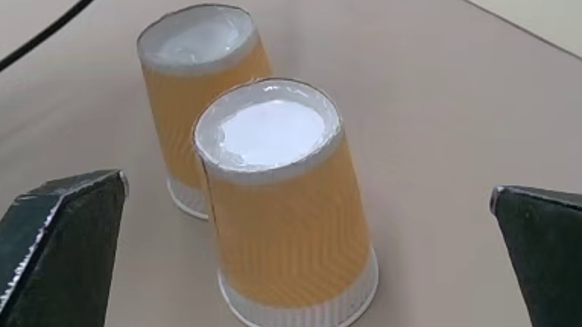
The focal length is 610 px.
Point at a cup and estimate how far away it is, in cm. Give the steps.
Location: (297, 257)
Endpoints: (215, 227), (359, 192)
Apparent size = √((359 − 215)² + (227 − 192)²) = 148 px
Real size ≈ 5.5 cm
Depth = focal length × real size / apparent size = 610 × 5.5 / 148 = 22.7 cm
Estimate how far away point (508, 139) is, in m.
0.31
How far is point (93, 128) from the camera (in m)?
0.37
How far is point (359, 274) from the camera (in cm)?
23.4
